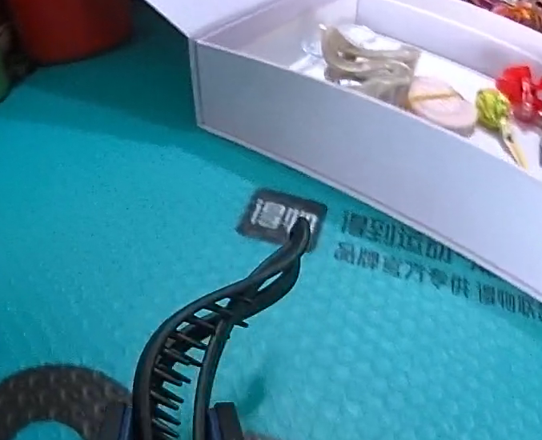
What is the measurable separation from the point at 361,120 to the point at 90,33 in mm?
250

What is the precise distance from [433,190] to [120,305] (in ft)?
0.498

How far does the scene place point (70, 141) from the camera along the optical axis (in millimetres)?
286

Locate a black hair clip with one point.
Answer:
[204,333]

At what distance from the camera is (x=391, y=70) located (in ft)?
0.956

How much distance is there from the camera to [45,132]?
0.294 metres

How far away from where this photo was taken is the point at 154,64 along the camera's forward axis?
0.362 m

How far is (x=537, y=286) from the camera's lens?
21.4cm

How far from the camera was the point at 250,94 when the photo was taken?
261 mm

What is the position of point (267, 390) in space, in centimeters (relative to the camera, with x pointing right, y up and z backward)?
(0.0, -6.2, -17.3)

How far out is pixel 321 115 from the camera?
0.794 feet

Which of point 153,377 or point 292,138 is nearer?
point 153,377

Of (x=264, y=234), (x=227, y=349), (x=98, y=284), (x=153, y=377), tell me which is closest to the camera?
(x=153, y=377)

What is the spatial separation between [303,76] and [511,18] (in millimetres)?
375

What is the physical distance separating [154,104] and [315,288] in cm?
17.9

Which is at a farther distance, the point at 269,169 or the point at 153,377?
the point at 269,169

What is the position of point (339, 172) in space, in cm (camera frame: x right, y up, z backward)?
(3.6, 2.5, -25.6)

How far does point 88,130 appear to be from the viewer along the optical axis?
294 mm
